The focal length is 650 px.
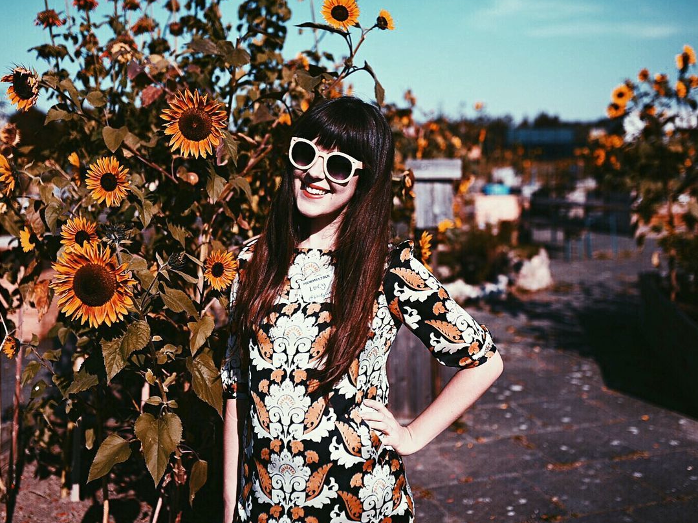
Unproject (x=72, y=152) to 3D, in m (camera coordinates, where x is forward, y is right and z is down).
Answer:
(2.45, -1.06, -0.42)

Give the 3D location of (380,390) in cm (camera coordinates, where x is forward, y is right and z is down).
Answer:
(159, 8, 32)

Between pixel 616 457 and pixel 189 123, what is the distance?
330 cm

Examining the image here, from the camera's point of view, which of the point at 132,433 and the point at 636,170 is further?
the point at 636,170

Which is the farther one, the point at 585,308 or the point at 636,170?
the point at 585,308

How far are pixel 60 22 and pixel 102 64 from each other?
0.70ft

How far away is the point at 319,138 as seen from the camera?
5.17 ft

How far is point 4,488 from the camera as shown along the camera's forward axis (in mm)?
2791

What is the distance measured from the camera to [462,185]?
305 inches

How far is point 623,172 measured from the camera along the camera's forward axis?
227 inches

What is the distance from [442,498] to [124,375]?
1926 mm

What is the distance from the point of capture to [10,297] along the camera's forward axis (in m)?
2.48

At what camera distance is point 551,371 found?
18.3 feet

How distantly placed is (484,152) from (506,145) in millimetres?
16960

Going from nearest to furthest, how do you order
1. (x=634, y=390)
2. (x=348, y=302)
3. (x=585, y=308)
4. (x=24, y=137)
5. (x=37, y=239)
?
1. (x=348, y=302)
2. (x=37, y=239)
3. (x=24, y=137)
4. (x=634, y=390)
5. (x=585, y=308)

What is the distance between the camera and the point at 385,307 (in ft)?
5.10

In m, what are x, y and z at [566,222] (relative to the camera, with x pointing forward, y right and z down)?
(16.33, 5.44, -0.99)

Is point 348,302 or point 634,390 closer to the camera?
point 348,302

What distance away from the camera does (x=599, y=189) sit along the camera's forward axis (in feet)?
20.0

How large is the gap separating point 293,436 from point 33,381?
372 centimetres

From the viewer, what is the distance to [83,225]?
164cm

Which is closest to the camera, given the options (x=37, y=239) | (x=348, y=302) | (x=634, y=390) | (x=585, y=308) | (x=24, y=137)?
(x=348, y=302)

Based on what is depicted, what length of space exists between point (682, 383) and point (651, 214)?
146 centimetres
